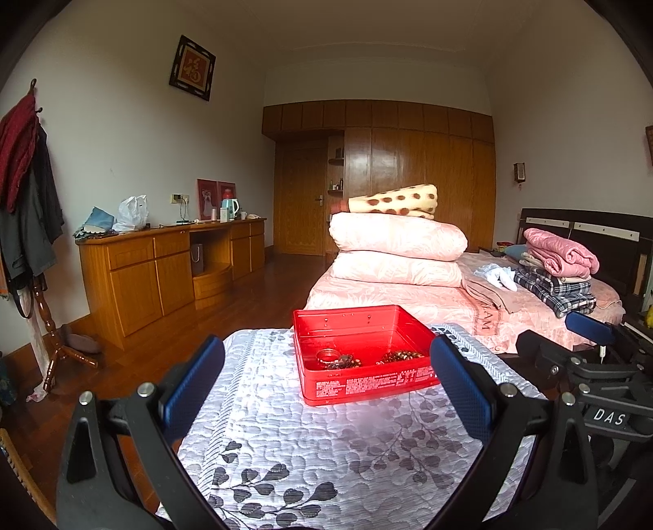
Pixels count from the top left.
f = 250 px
For this image, is the camera closer to the point at [279, 180] or not, when compared with the point at [360, 148]? Yes or no?
no
Which is the more distant of the point at [211, 292] and the point at [540, 325]?
point at [211, 292]
What's the depth to the point at [276, 143]? [m] No need to be exact.
4.1
Okay, the point at [185, 166] versus the point at [252, 363]: which one's closer to the camera?
point at [252, 363]
Give me the direct distance from the point at [360, 148] to the point at [276, 143]. [m] No need to be exact.
1.7
